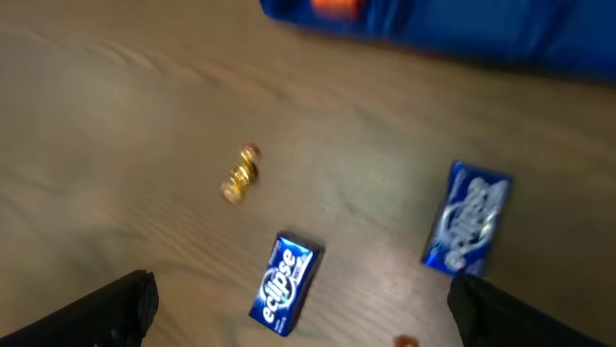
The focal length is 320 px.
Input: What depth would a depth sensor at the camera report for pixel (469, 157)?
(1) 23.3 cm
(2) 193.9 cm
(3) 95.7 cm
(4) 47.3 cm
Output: (1) 23.3 cm
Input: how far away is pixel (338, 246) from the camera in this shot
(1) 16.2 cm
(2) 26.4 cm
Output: (2) 26.4 cm
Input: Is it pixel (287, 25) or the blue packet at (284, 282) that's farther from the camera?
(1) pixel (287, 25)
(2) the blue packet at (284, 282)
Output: (1) pixel (287, 25)
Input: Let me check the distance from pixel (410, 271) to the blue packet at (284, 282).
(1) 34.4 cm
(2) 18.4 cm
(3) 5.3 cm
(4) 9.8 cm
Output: (4) 9.8 cm
